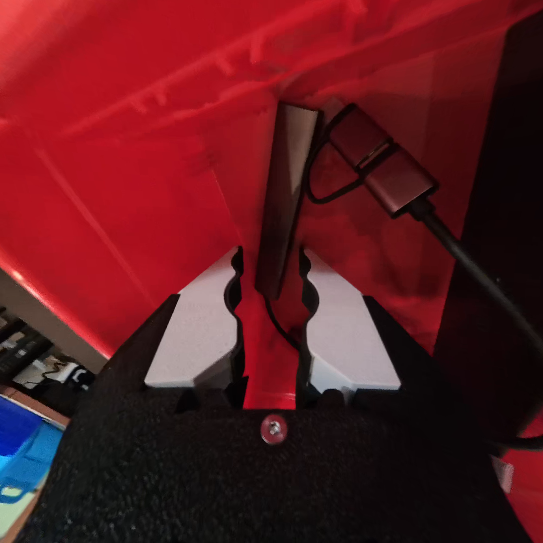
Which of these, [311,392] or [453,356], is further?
[453,356]

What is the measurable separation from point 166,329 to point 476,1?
13.1 cm

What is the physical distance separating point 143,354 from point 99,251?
42mm

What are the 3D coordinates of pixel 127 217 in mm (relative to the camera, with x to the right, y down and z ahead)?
(-57, -21, 90)

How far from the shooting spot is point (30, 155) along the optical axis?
0.064m

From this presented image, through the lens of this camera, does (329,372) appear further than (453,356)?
No

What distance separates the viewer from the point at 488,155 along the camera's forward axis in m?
0.095

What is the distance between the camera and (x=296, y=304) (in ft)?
0.618

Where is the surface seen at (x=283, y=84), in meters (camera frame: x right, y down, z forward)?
(0.004, -0.071, 0.086)

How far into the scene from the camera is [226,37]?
1.73 inches

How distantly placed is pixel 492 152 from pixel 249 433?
134mm

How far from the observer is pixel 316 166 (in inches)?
4.68

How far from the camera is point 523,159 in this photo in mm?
81

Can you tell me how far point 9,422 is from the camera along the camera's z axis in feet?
3.443

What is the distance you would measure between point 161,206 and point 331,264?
10.7 centimetres

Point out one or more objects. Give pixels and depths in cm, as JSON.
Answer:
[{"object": "adapter", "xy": [382, 158], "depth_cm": 8.4}, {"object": "red bin", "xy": [132, 146], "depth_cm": 9.1}, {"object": "slim grey USB hub", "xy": [286, 188], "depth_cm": 12.2}]

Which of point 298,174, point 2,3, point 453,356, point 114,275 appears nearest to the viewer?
point 2,3

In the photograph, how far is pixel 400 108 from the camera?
0.096 metres
